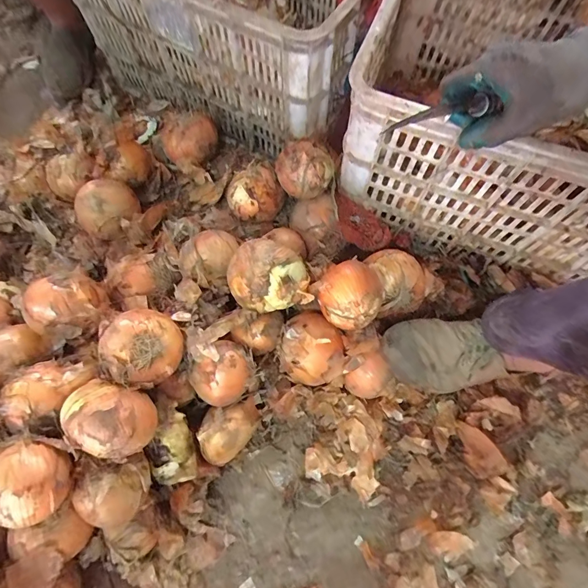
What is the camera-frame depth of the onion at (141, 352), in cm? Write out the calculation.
Opposite edges: (97, 347), (184, 347)
Real size across the view ≈ 11.3 cm
Size in pixels = 184 - 97 = 87 px
Focal length ≈ 370 px
Depth = focal length × real size / size in pixels = 370 × 11.3 / 87 = 48.1 cm
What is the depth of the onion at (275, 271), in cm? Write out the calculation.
Opposite edges: (226, 275), (309, 275)
Real size across the view ≈ 11.7 cm
Size in pixels = 309 - 226 = 83 px
Depth = focal length × real size / size in pixels = 370 × 11.7 / 83 = 52.2 cm
